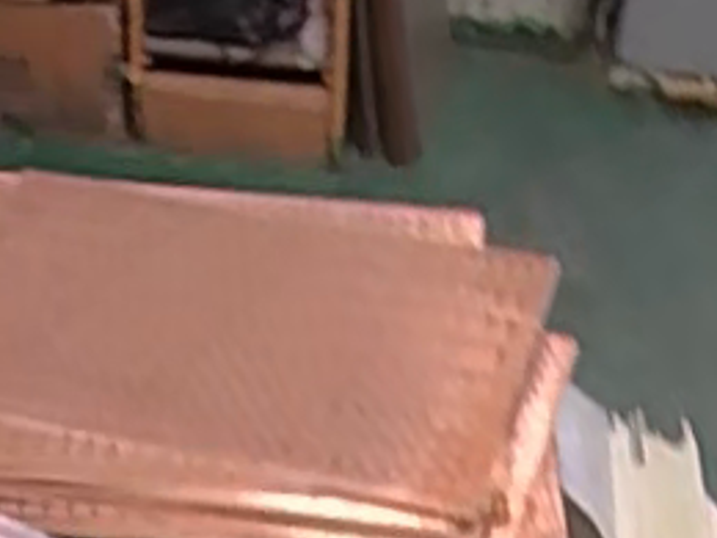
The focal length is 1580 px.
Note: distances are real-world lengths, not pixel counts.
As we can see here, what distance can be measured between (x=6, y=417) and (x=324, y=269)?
0.201 metres

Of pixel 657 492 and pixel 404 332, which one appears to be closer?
pixel 404 332

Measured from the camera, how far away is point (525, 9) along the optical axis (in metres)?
2.544

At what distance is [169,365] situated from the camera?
0.771m

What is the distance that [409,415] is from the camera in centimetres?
76.2

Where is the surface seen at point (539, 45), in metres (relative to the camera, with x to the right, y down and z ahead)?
(0.292, -0.362, 2.557)

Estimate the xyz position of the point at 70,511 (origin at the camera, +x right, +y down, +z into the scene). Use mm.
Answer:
(-129, 109, 708)

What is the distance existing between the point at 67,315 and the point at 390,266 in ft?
0.587

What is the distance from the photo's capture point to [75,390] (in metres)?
0.753

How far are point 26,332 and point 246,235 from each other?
0.471 ft

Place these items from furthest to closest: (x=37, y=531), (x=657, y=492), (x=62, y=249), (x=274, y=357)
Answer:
1. (x=657, y=492)
2. (x=62, y=249)
3. (x=274, y=357)
4. (x=37, y=531)

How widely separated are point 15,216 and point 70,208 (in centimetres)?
3.4

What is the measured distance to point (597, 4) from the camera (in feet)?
8.271

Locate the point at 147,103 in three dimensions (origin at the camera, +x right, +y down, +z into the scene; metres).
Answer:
(-0.288, -0.226, 2.155)

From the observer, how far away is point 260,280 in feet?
2.769

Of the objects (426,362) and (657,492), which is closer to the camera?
(426,362)

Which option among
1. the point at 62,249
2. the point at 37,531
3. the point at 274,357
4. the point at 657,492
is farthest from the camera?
the point at 657,492

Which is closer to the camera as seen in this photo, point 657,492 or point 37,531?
point 37,531

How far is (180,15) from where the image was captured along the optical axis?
6.683 feet

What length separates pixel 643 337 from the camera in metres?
1.704

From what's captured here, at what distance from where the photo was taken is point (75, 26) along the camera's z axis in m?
2.103

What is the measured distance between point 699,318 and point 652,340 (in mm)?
84

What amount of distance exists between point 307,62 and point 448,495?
4.774ft
